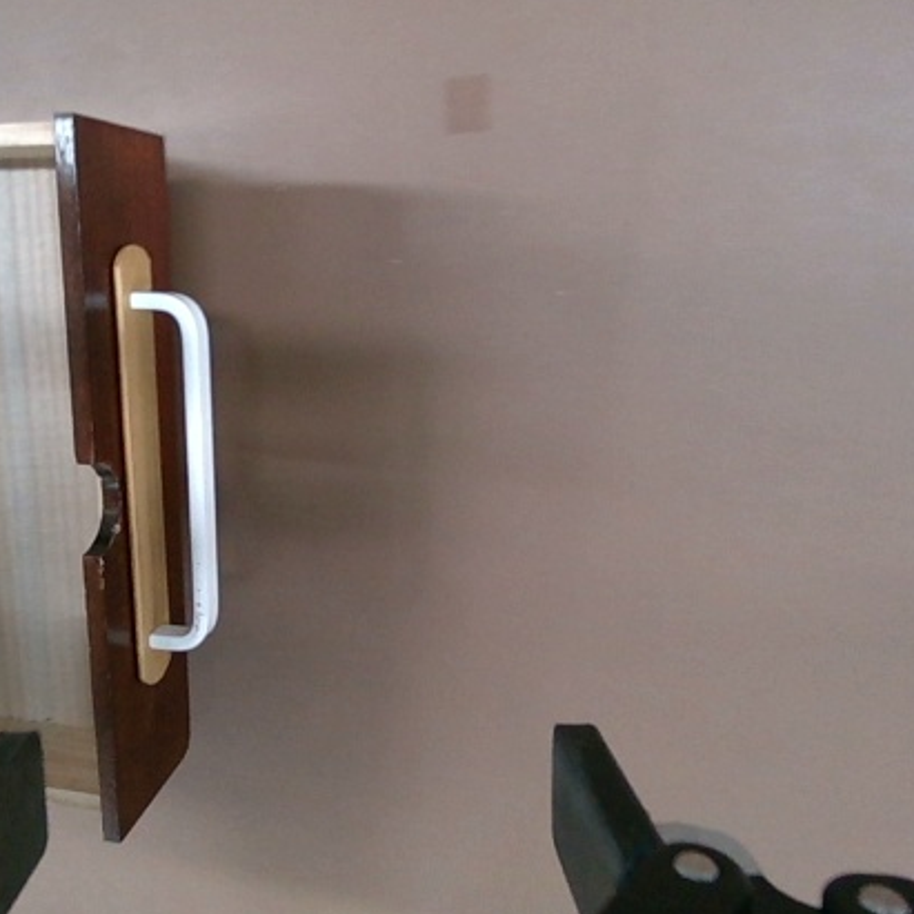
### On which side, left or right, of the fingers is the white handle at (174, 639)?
Left, judging by the image.

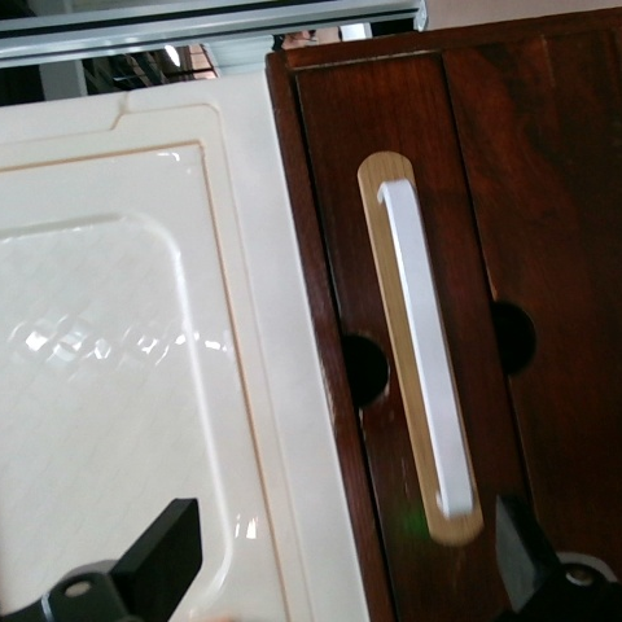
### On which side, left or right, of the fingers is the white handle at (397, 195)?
Right, judging by the image.

